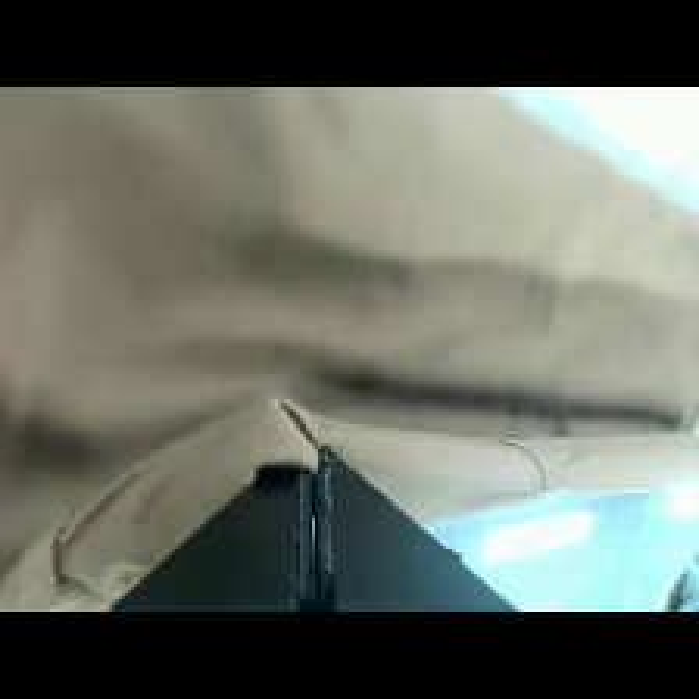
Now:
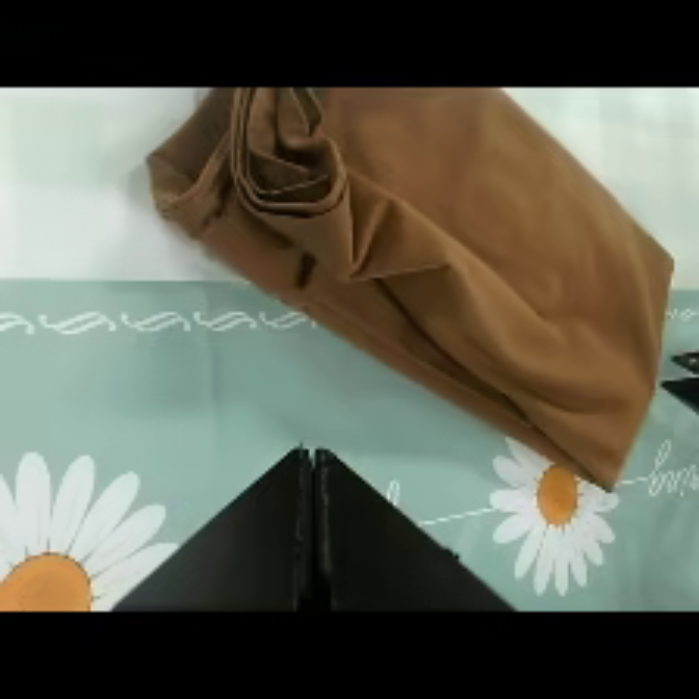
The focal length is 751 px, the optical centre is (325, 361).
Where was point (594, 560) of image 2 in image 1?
out of view
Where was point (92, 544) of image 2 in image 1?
out of view
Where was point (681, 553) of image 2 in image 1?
out of view
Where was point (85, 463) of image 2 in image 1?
out of view
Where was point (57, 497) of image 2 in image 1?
out of view
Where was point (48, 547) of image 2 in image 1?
out of view
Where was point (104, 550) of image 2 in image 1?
out of view
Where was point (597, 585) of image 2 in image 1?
out of view
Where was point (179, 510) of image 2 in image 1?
out of view
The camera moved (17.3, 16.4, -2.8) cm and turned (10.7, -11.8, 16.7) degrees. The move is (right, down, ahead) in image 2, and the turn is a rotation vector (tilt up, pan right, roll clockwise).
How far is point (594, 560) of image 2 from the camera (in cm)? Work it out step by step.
Same point in image 1: out of view, so can't triangulate
Depth by eye: about 48.4 cm
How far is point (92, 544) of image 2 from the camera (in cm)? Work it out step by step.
Same point in image 1: out of view, so can't triangulate
Depth by eye: about 31.8 cm
